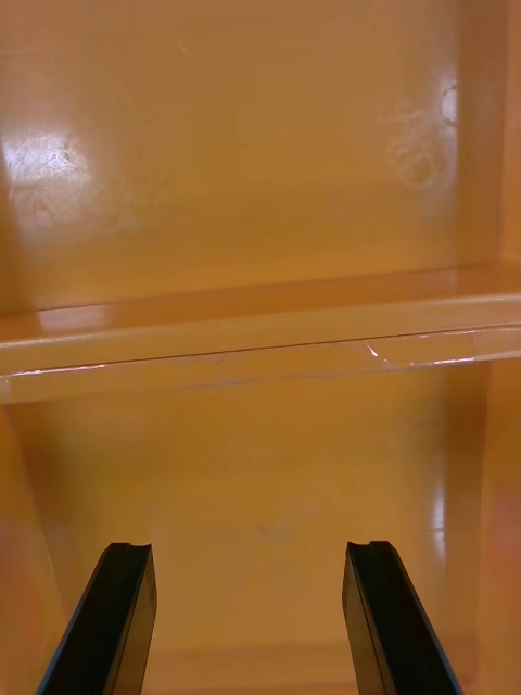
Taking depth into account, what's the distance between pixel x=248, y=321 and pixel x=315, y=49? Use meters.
around 0.150 metres
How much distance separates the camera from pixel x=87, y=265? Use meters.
around 0.250 metres
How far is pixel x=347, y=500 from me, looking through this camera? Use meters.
around 0.286 metres
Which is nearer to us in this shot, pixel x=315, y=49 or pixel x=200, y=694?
pixel x=315, y=49
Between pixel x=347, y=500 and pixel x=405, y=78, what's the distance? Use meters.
around 0.252 metres
